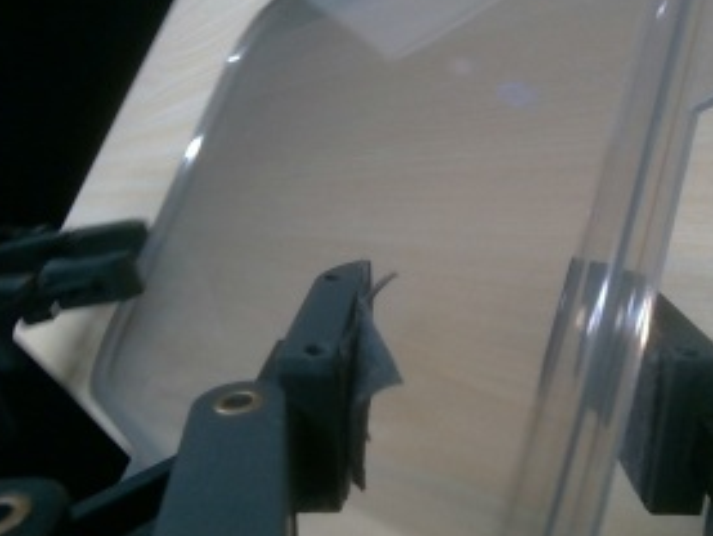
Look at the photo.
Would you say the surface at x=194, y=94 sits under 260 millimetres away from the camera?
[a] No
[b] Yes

a

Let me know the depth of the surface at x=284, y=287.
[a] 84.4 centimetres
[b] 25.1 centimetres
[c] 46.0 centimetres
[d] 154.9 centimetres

b

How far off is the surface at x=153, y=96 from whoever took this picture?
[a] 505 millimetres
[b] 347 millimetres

a

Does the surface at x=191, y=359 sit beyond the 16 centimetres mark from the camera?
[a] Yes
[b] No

a

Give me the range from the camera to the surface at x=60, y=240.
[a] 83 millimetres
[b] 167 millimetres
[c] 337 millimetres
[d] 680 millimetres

c

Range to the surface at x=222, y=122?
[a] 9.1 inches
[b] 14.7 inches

b

